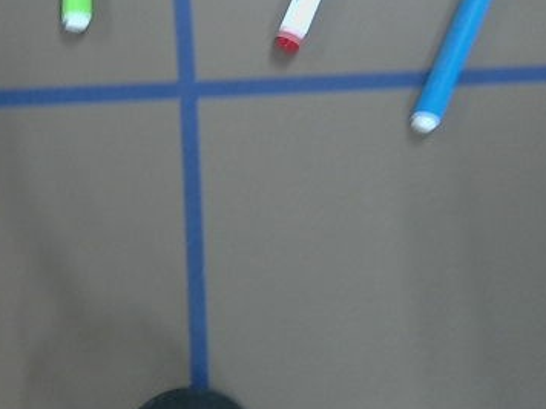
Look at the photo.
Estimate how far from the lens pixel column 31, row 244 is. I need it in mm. 390 mm.
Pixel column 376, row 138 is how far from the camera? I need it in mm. 426 mm.
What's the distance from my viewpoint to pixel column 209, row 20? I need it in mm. 413 mm.
